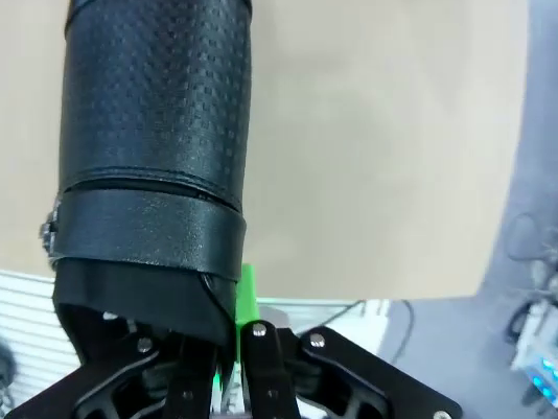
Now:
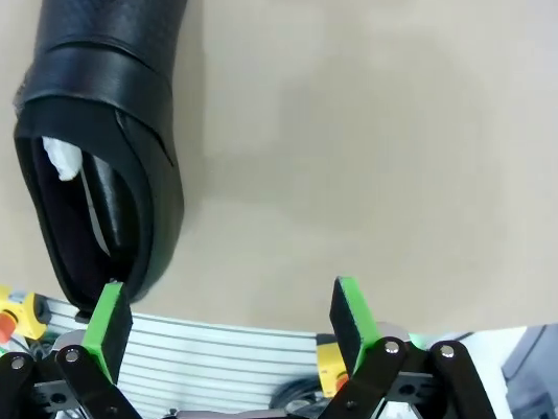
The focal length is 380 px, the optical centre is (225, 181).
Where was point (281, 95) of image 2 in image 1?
hidden
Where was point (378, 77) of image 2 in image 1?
hidden
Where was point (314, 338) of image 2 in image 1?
hidden
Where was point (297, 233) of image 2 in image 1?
hidden
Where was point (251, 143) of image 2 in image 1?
hidden
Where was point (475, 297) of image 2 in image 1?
[272, 263]
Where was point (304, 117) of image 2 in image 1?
hidden
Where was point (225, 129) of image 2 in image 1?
hidden
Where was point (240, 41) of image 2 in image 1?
hidden
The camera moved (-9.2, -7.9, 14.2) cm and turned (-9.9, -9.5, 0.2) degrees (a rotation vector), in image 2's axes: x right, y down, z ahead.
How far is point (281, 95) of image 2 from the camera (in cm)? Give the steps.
Same point in image 1: hidden, so can't triangulate
Depth: about 21.7 cm
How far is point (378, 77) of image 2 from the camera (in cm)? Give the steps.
Same point in image 1: hidden, so can't triangulate
Depth: about 20.4 cm
